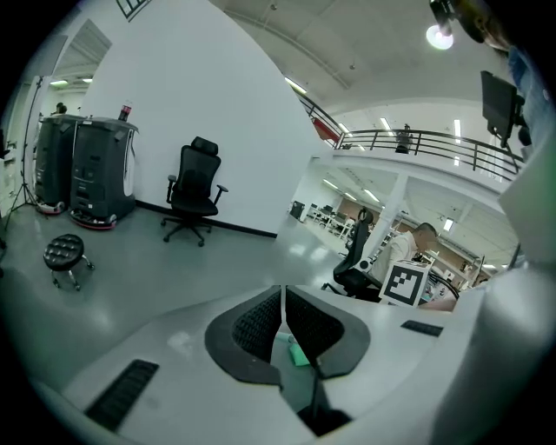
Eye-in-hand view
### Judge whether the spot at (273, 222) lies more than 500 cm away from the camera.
no

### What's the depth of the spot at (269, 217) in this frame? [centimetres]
238.9 cm

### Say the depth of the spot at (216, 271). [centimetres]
117.7 cm

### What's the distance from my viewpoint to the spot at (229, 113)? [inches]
54.1 in

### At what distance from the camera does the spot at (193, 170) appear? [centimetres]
138.3 cm

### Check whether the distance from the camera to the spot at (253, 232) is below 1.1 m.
no

